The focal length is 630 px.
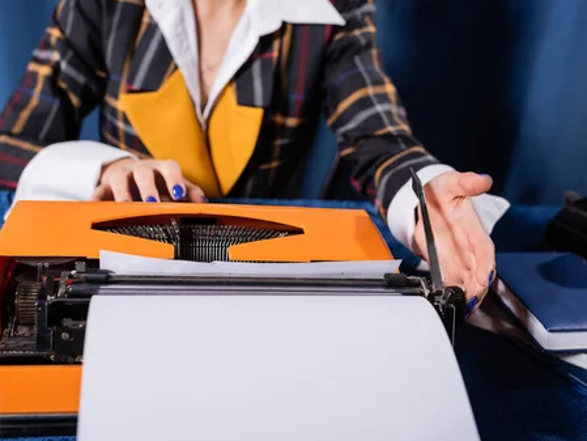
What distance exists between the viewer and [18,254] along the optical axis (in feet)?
1.97

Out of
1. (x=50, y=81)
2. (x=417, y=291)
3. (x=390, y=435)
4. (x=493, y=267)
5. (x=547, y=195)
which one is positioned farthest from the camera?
(x=547, y=195)

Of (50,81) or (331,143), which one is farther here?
(331,143)

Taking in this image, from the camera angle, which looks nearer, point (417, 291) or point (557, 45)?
point (417, 291)

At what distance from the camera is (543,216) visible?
112cm

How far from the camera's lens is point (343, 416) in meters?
0.45

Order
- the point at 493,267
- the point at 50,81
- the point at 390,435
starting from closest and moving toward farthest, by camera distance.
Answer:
the point at 390,435
the point at 493,267
the point at 50,81

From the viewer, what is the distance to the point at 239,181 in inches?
53.1

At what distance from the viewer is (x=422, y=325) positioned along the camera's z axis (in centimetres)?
50

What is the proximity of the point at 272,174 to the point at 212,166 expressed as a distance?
0.18 meters

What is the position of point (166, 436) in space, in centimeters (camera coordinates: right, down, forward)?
(-9, 14, 42)

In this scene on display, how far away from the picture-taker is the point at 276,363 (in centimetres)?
46

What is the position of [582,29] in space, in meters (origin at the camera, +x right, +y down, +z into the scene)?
(0.74, -0.49, 1.61)

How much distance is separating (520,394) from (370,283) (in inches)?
8.3

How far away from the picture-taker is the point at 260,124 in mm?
1254

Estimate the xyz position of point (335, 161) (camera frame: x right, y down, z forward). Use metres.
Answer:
(0.11, -0.15, 1.61)

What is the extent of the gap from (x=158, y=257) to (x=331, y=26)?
2.51ft

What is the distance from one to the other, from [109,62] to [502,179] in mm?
1117

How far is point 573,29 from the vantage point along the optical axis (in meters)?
1.59

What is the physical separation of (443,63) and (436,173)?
0.79 metres

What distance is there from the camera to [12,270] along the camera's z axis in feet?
2.01

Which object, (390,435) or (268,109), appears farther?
(268,109)

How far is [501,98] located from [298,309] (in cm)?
134
